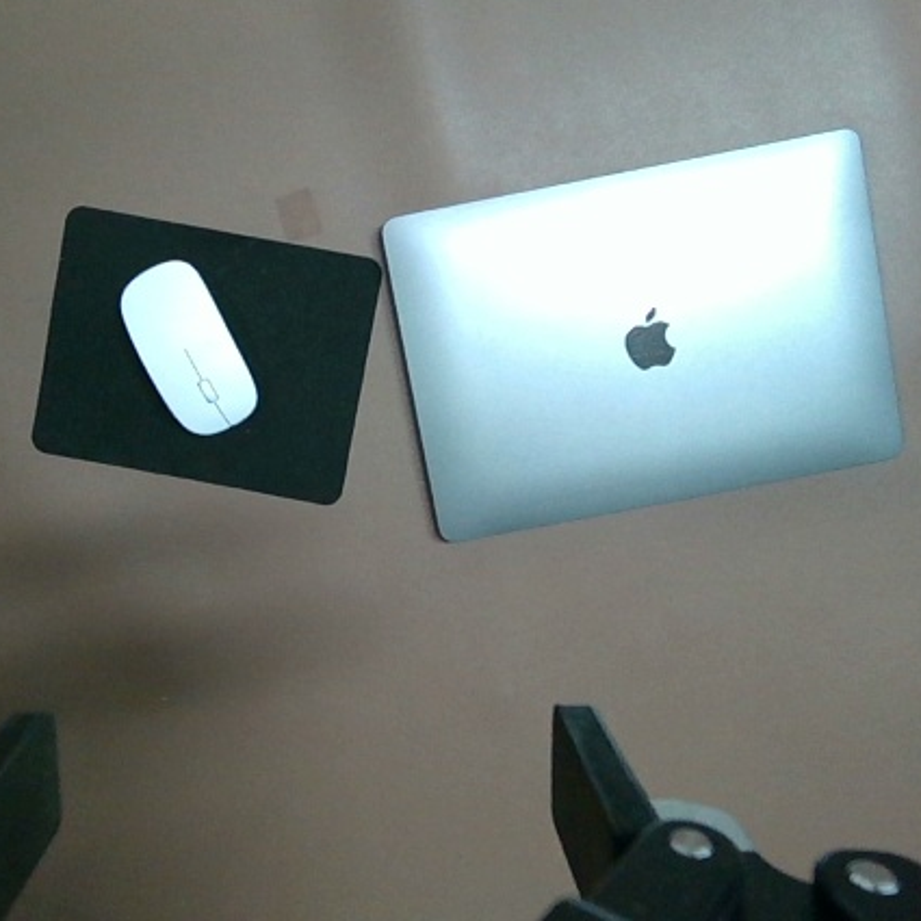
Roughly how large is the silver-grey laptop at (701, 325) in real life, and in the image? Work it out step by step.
Actual size ≈ 30.2 cm
Opposite edges: (409, 383), (881, 291)
Size in pixels = sqrt((881 - 409)^2 + (383 - 291)^2) = 481 px
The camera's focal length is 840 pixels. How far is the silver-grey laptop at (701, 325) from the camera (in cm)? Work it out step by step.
Distance = focal length * actual size / size in pixels = 840 * 30.2 / 481 = 52.7 cm
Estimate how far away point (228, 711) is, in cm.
56.3
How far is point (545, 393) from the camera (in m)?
0.532
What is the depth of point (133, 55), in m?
0.527
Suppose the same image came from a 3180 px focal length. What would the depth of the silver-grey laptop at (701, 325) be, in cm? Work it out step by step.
Distance = focal length * actual size / size in pixels = 3180 * 30.2 / 481 = 199.7 cm
